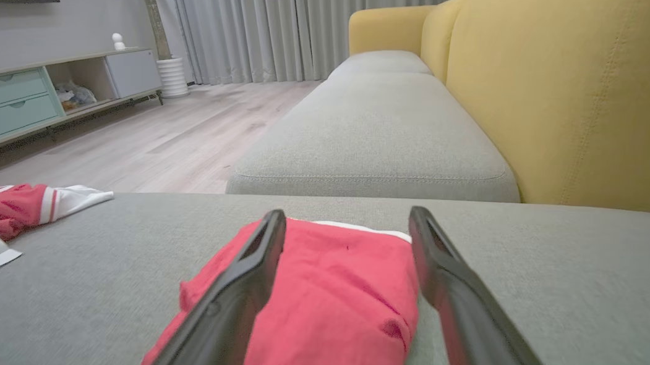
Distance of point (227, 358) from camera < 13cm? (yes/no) yes
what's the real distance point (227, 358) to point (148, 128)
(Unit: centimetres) 261.5
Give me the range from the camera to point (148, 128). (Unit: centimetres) 230.8
